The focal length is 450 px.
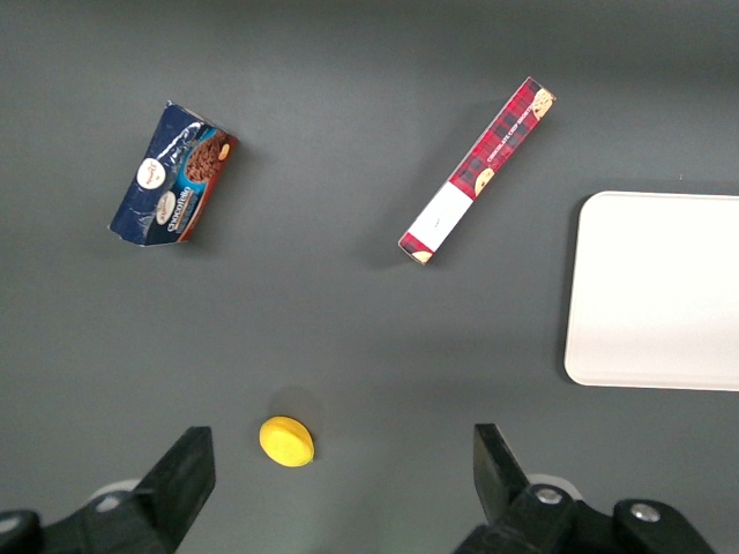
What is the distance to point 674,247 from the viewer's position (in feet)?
1.96

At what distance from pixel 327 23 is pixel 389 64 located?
9.3cm

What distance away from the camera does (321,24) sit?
0.56 metres

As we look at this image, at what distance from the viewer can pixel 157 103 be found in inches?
22.90

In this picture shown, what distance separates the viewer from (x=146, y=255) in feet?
2.02

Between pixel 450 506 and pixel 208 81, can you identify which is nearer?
pixel 208 81

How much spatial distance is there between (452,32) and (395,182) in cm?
20.0

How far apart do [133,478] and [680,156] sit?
0.90 metres

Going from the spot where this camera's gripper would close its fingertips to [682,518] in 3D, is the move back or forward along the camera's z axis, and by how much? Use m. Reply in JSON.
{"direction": "back", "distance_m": 0.069}

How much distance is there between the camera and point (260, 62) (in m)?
0.57

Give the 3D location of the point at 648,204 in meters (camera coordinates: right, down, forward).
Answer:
(0.364, -0.104, 0.588)

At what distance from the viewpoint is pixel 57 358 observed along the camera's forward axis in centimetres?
64.2

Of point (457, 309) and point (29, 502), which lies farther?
point (29, 502)

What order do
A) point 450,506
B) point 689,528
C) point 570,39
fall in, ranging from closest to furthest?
1. point 689,528
2. point 570,39
3. point 450,506

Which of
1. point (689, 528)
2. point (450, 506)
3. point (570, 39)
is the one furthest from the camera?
point (450, 506)

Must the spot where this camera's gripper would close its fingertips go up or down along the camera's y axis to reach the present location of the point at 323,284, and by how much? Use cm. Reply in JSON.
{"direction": "up", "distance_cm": 5.1}

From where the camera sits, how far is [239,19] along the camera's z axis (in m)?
0.56

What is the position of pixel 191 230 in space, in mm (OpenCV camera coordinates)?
(-242, -71, 595)

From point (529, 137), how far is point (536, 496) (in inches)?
22.04

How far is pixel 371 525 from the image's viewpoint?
0.68m

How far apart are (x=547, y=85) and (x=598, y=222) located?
0.19 metres

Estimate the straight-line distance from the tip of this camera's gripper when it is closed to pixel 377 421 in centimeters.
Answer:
50.7

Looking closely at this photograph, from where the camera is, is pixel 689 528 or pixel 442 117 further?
pixel 442 117

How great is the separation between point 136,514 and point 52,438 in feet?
2.38

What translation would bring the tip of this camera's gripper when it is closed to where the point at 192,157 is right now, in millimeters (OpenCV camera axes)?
(-191, -194, 339)

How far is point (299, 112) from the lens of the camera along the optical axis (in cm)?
58.0

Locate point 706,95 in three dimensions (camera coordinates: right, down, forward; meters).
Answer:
(0.426, -0.240, 0.570)
